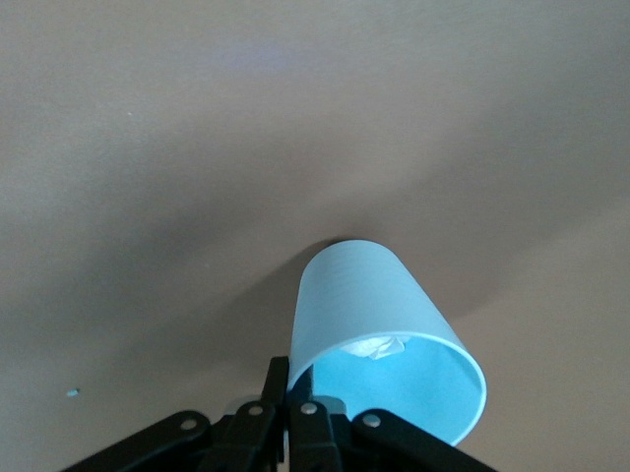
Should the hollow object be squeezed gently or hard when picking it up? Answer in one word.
Gently
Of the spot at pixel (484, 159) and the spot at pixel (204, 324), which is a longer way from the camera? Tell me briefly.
The spot at pixel (204, 324) is deeper.
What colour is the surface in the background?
Greyish beige
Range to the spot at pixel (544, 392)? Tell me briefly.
That's 265 mm.
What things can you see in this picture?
A cup with something white and crumpled inside, a gripper, and a tiny scrap
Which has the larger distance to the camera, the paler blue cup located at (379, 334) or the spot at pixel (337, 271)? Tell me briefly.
The more distant is the spot at pixel (337, 271).
